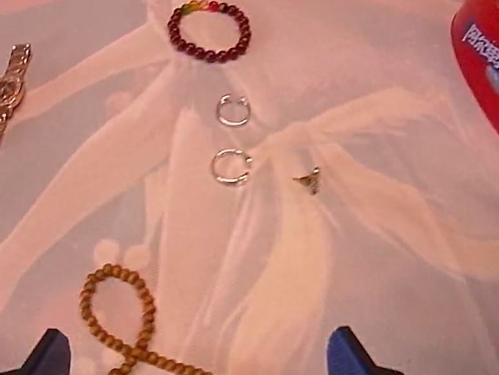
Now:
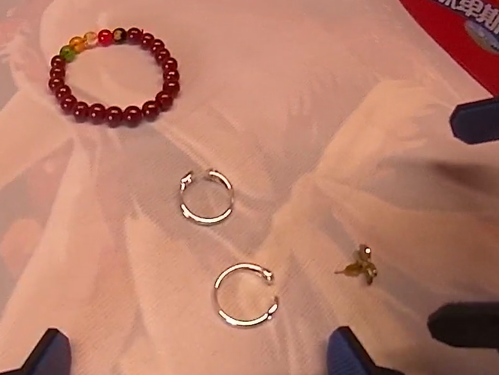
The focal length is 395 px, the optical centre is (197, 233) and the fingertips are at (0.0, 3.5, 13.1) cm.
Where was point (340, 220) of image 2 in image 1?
[312, 153]
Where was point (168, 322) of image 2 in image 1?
[181, 165]
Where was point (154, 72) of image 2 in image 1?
[235, 36]
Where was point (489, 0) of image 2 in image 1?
out of view
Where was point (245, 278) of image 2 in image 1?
[235, 158]
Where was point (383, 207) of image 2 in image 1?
[348, 158]
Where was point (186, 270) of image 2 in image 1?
[204, 143]
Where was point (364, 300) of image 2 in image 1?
[305, 202]
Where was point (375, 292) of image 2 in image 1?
[316, 202]
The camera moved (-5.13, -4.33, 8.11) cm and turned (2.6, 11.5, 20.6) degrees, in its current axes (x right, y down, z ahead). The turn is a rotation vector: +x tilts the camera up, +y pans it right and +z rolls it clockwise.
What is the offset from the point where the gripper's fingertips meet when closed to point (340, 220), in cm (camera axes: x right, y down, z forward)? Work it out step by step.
Same point in image 1: (312, 153)
Lens distortion: small
Corrected for the turn = (312, 153) rotated by (-2.6, -11.5, -20.6) degrees = (200, 153)
Parallax in x = 200 - 340 = -140 px
Pixels from centre = 200 - 197 = 3 px
Depth = (focal length * move right - pixels from centre * move ahead) / parallax = (395 * (-5.13) - 3 * 8.11) / (-140) = (-2026.35 - 24.33) / (-140) = -2050.68 / (-140) = 14.6 cm
Right of the camera ≈ 5.6 cm
Down from the camera ≈ -0.5 cm
From the fingertips = (right, down, depth) - fingertips = (5.6, -0.5, 14.6) - (0.0, 3.5, 13.1) = (5.6, -4.0, 1.5) cm
Between the fingers? no
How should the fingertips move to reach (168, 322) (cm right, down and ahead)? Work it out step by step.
Same point in image 1: (181, 165)
Lens distortion: small
Corrected for the turn = (181, 165) rotated by (-2.6, -11.5, -20.6) degrees = (81, 206)
Parallax in y = 206 - 322 = -116 px
Pixels from centre = 206 - 233 = -27 px
Depth = (focal length * move down - pixels from centre * move ahead) / parallax = (395 * (-4.33) - (-27) * 8.11) / (-116) = (-1710.35 - (-218.97)) / (-116) = -1491.38 / (-116) = 12.9 cm
Right of the camera = (x - centre x) * depth / focal length = (168 - 197) * 12.9 / 395 = -0.9 cm
Down from the camera = (y - centre y) * depth / focal length = (322 - 233) * 12.9 / 395 = 2.9 cm
From the fingertips = (right, down, depth) - fingertips = (-0.9, 2.9, 12.9) - (0.0, 3.5, 13.1) = (-0.9, -0.6, -0.2) cm
Between the fingers? yes
